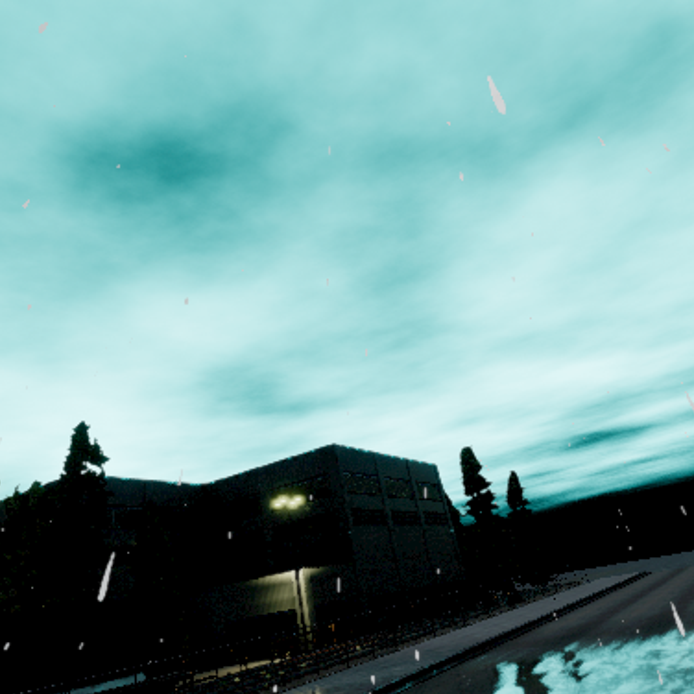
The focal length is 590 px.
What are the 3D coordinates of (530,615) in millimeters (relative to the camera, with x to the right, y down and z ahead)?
(11512, 16807, 42416)

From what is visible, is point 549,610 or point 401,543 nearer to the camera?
point 549,610

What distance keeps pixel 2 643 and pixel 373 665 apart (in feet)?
56.0

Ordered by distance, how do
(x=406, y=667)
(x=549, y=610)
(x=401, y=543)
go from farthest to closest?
(x=401, y=543) → (x=549, y=610) → (x=406, y=667)

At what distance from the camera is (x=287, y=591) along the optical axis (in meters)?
46.9

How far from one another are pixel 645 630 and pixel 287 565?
3475cm

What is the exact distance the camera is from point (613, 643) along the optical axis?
2584cm

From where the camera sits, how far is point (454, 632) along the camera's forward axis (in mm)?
40066

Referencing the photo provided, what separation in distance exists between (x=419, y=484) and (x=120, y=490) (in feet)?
110

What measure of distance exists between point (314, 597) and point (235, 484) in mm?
17550

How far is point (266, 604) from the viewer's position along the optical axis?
156 feet

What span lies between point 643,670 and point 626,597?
31358 millimetres

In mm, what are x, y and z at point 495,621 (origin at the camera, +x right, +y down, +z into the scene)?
(9400, 17470, 43019)

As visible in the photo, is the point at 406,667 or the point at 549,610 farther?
the point at 549,610

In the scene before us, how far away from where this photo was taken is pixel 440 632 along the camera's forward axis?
4185 cm

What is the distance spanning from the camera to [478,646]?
30.6 m

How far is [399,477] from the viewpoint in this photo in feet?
221

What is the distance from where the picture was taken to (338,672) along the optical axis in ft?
96.9

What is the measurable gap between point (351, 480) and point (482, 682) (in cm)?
3617

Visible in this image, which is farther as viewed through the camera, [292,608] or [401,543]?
[401,543]

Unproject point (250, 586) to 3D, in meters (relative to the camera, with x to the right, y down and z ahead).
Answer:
(-7.90, 17.94, 48.61)

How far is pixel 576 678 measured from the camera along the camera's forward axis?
65.6 ft

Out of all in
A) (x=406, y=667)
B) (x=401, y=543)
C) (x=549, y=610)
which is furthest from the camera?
(x=401, y=543)
